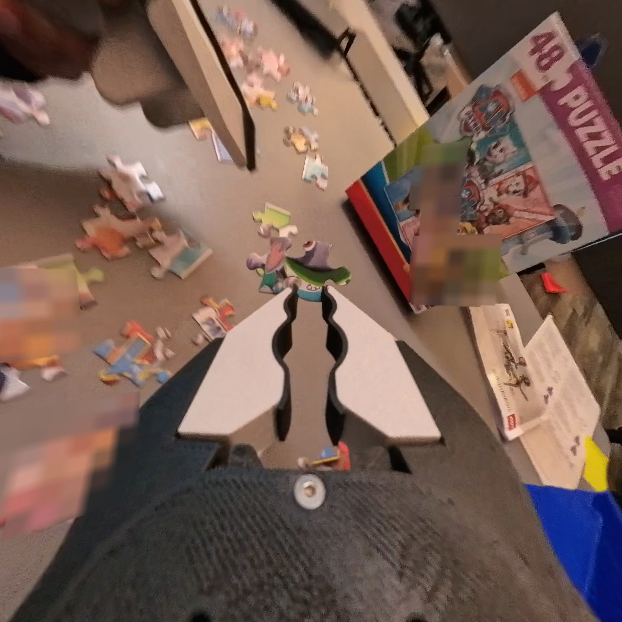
How far from the camera would you say the spot at pixel [60, 123] is?

8.3 inches

Does the spot at pixel [618, 400] appear closer to the camera than the spot at pixel [115, 213] in this picture?

no

Which of the two, the spot at pixel [521, 421] or the spot at pixel [72, 577], is further from the camera?

the spot at pixel [521, 421]

Looking at this photo, what's the depth of the spot at pixel [393, 280]?

13.7 inches

So how far away from us is the spot at pixel [604, 258] in this picture?

10.6 inches

